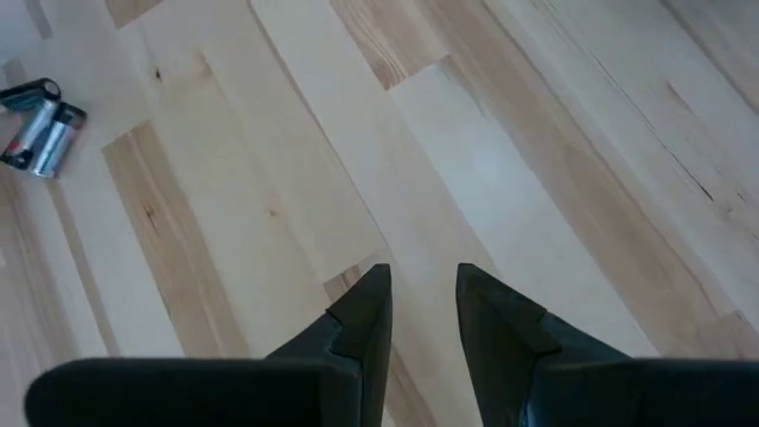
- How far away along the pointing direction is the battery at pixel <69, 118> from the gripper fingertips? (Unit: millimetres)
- Around 163 mm.
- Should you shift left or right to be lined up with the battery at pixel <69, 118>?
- Left.
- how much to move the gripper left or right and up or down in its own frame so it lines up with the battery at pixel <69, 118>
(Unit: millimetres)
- 218 mm to the left and 29 mm up.
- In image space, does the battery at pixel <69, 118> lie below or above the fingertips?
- Above.
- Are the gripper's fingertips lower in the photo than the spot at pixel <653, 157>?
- Yes.
